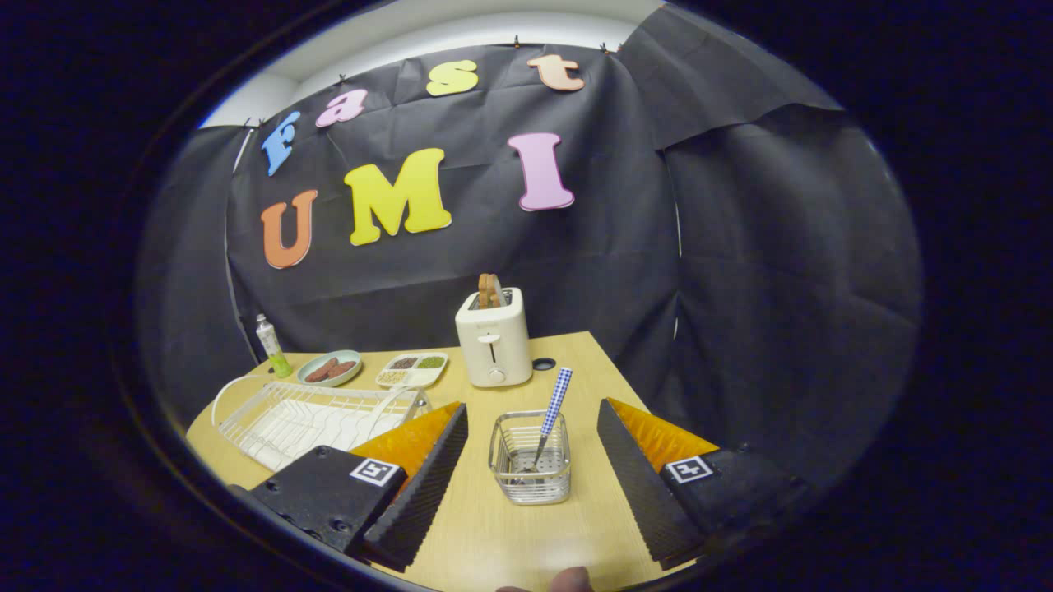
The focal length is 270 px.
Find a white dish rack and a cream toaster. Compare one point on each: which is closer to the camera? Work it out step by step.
White dish rack: at (352, 418), depth ~ 34.3 cm
Cream toaster: at (491, 327), depth ~ 45.0 cm
Compare the depths: 34.3 < 45.0
Closer to the camera: white dish rack
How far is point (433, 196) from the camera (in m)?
0.699
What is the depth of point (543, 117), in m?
0.676
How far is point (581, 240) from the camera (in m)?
0.802
